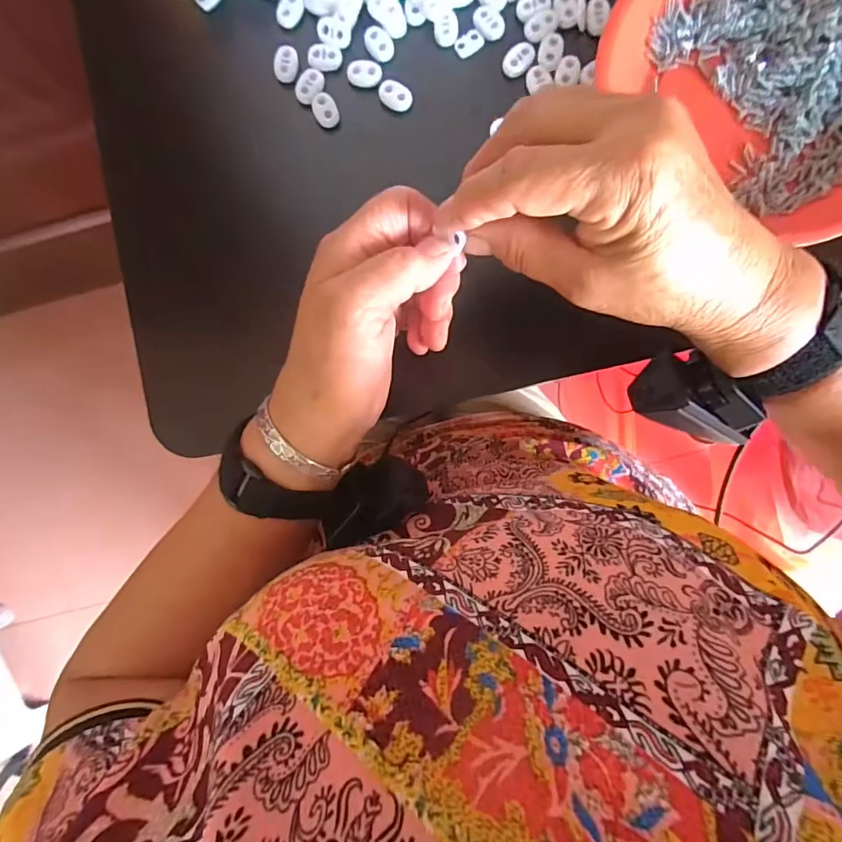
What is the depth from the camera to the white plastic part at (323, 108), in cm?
31.4
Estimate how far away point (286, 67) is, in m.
0.309
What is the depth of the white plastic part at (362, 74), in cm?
31.2
